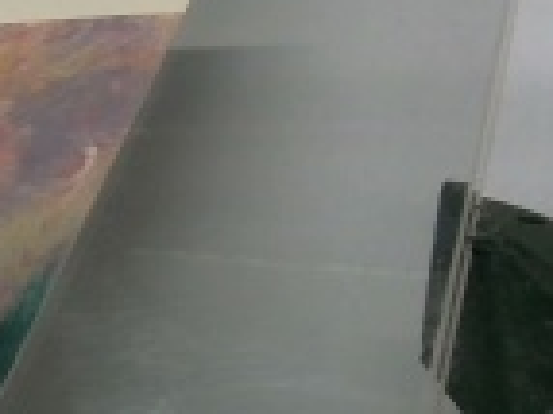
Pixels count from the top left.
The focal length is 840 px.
Prompt: Measure the straight-line distance from the panel at x=295, y=179 to the point at x=125, y=307.
Options: 1.4 centimetres | 2.9 centimetres
Response: 2.9 centimetres

Prompt: Report the depth value at the point at x=98, y=400.
Options: 9.5 centimetres | 19.3 centimetres
Response: 9.5 centimetres

Prompt: Guess how far the panel at x=295, y=179 is from the lens.
Options: 7.4 centimetres | 4.7 centimetres | 11.7 centimetres | 2.9 centimetres
Response: 11.7 centimetres

Prompt: How far is the point at x=462, y=268 from me, looking through this camera?
Options: 4.9 centimetres | 2.5 centimetres | 1.3 centimetres | 9.4 centimetres
Response: 9.4 centimetres

